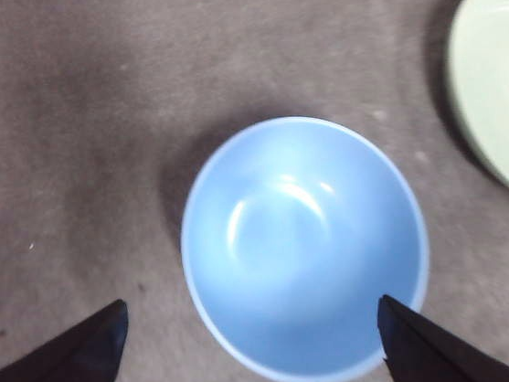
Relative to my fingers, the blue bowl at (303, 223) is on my right.
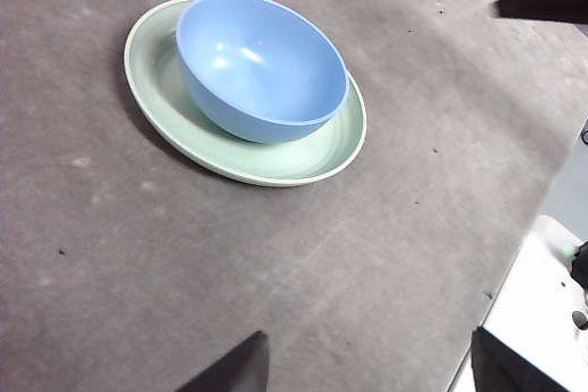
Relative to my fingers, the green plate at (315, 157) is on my left.
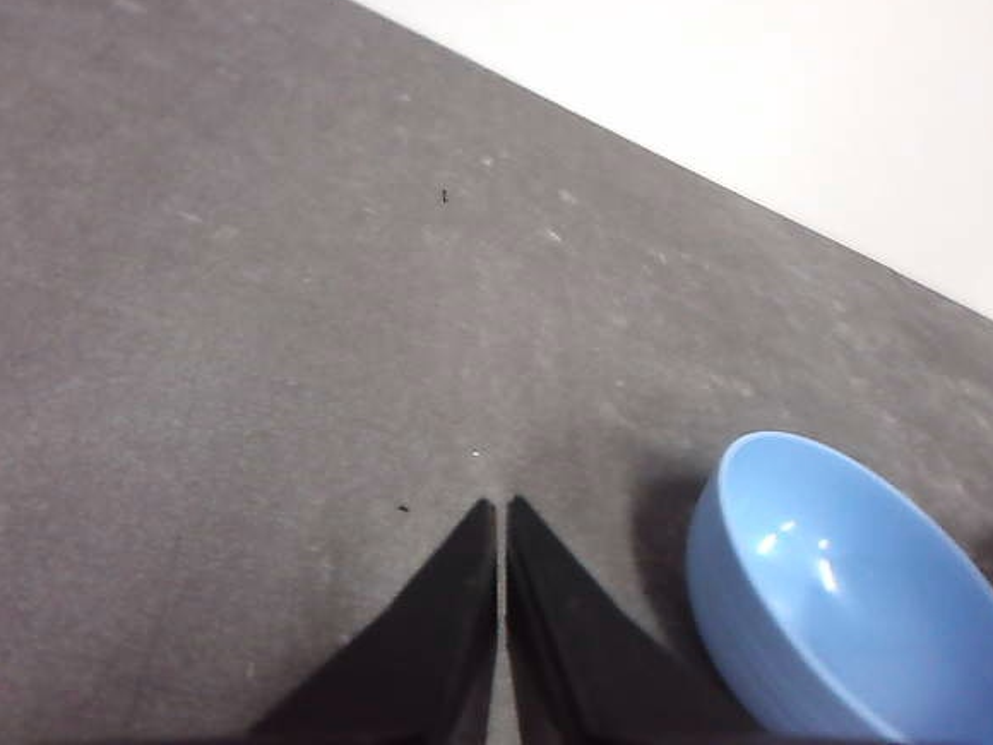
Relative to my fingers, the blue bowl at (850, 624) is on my right.
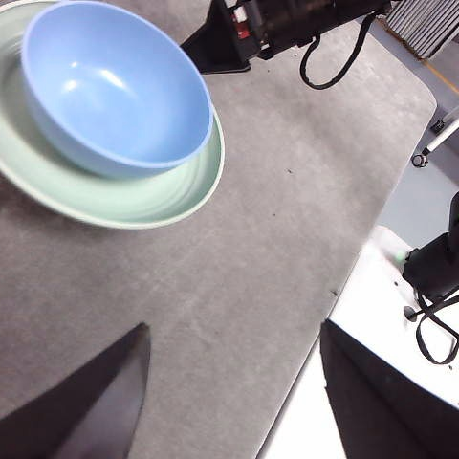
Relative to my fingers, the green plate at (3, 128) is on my left.
